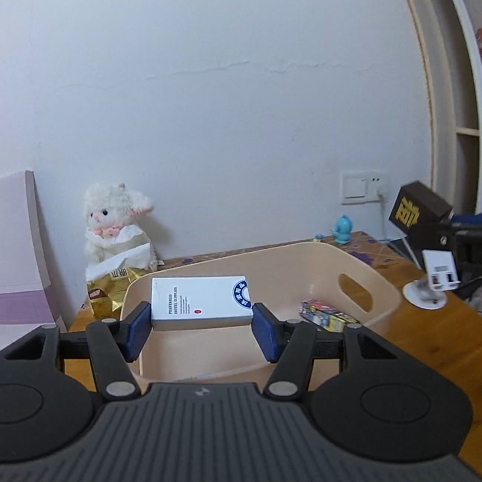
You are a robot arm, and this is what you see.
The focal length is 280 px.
[request] To put the white plush lamb dead centre, is aiming the camera a bit more to the right the correct fix?
[reply] No.
[request] To set a cup down as far from the white plush lamb as possible, which side of the image should it go on, left or right?
[reply] Right.
